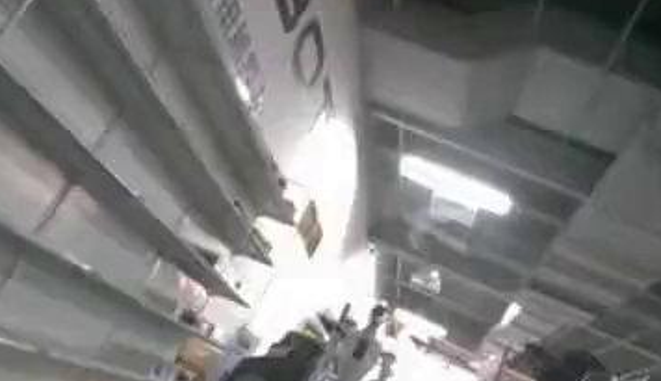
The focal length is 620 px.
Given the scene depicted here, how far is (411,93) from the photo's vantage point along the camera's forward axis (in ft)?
18.45

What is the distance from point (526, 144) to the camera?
5.84 meters

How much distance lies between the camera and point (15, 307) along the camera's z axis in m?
2.50

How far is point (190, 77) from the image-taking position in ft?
9.55

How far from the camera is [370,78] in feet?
18.97
